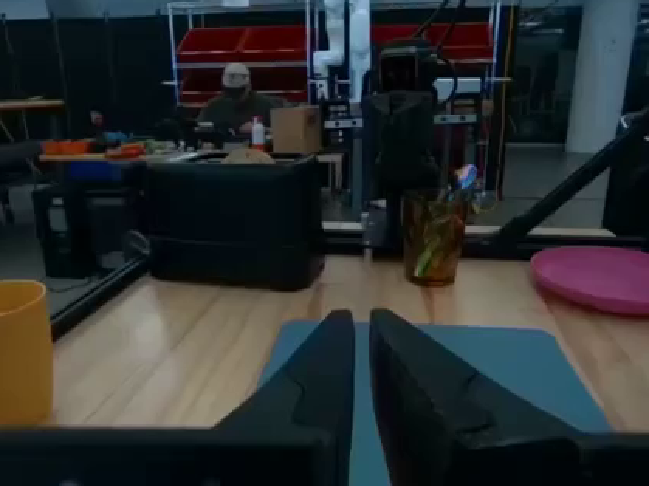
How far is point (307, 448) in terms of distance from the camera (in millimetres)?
36

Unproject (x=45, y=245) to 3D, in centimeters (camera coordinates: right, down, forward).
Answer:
(-168.5, 1.5, 300.7)

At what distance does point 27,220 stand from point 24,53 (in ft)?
4.827

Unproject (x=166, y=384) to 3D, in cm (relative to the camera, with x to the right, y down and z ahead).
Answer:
(-14.1, 12.7, 44.5)

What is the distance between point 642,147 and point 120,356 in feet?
2.559

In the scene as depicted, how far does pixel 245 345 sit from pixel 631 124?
61.3 centimetres

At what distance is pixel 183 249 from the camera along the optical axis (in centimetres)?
67.0

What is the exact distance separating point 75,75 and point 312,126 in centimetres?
283.6

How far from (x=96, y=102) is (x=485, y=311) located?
4.622 metres

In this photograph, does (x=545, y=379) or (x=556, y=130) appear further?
(x=556, y=130)

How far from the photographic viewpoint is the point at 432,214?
0.626 meters

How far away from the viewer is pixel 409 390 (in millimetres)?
75

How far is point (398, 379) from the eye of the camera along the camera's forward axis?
0.080 metres

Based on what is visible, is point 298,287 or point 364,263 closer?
point 298,287

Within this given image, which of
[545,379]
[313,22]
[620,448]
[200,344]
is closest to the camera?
[620,448]

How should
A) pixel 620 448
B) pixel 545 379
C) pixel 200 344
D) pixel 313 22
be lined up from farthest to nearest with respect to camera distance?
1. pixel 313 22
2. pixel 200 344
3. pixel 545 379
4. pixel 620 448

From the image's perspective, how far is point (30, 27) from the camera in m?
4.288

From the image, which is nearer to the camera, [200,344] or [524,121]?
[200,344]

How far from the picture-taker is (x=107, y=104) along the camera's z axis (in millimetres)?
4420

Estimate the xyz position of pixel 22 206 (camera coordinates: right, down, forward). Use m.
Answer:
(-2.635, -0.316, 4.337)

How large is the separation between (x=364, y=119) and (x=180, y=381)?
1.135 feet

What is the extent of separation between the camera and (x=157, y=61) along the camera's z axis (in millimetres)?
4385

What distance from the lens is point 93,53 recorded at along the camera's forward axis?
14.450 ft
